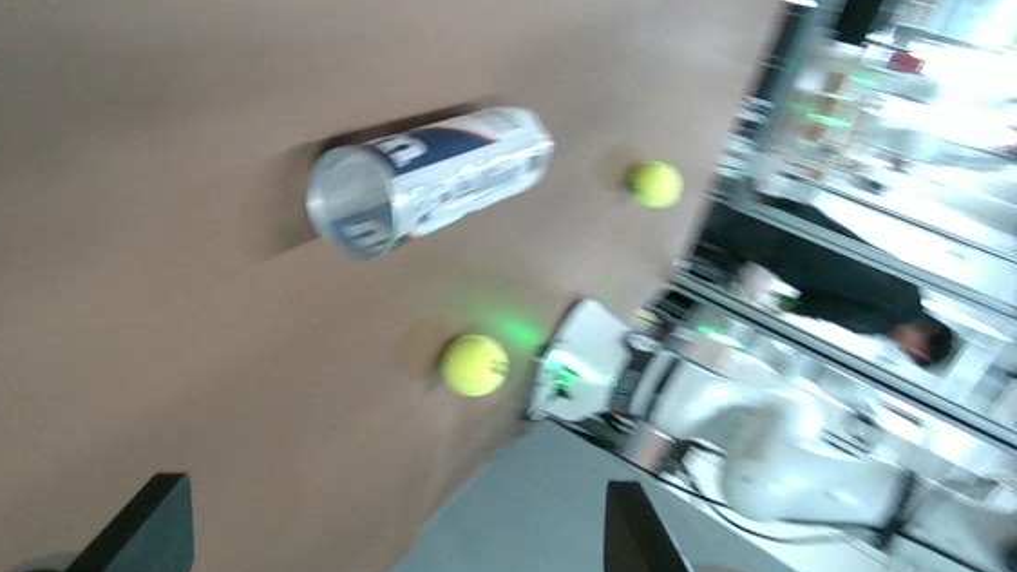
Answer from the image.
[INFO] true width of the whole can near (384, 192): 70 mm.
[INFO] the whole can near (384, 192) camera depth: 434 mm.
